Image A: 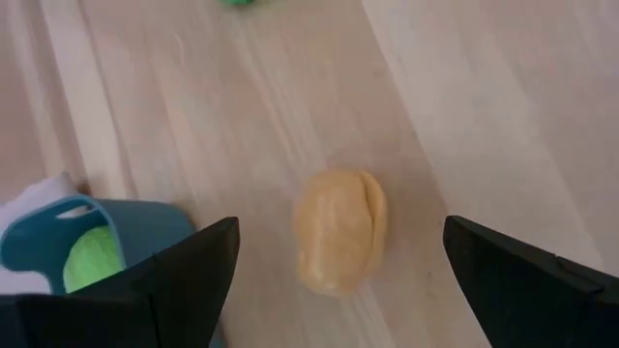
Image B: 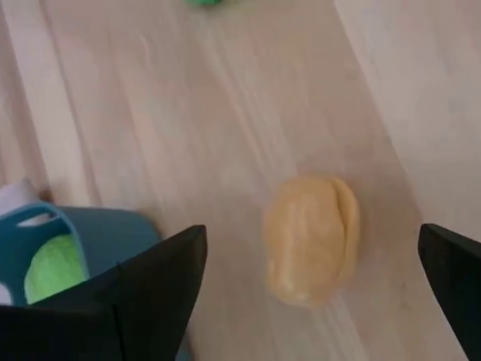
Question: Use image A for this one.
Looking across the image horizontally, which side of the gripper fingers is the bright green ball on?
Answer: left

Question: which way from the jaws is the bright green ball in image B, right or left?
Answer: left

